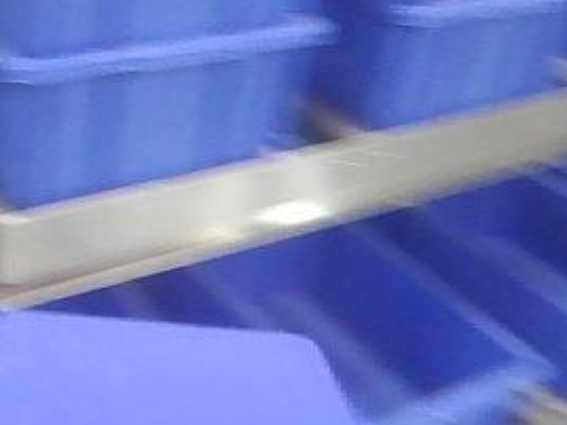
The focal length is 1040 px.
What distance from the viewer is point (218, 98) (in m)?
1.077

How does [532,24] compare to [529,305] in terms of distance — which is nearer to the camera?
[532,24]

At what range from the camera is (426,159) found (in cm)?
129.8

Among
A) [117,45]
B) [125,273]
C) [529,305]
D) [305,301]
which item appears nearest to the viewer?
[117,45]

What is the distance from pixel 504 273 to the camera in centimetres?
180.1

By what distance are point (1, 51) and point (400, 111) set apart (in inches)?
21.35

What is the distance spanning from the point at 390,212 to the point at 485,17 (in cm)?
67.3

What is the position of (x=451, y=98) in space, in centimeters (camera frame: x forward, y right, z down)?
(134.9, 20.5, -14.1)

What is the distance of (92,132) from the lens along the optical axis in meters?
0.990

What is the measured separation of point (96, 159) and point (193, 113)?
116 millimetres

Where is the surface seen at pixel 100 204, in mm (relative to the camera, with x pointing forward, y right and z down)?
(1009, -178, -9)

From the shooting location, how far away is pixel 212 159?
111.4cm

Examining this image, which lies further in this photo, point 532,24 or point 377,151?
point 532,24

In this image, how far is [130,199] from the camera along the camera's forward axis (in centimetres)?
103.1

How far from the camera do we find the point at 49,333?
0.389 feet

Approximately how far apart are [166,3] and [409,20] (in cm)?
34.4

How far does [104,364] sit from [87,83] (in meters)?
0.873

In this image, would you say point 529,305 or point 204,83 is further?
point 529,305

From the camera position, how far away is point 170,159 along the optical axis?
1.075 metres

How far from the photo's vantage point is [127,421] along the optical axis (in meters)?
0.103

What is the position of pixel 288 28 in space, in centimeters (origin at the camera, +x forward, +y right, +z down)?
(109.3, 0.4, -18.9)

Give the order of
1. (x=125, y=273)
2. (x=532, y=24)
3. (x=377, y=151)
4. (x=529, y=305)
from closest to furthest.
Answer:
1. (x=125, y=273)
2. (x=377, y=151)
3. (x=532, y=24)
4. (x=529, y=305)

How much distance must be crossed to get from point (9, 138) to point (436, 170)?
571 mm
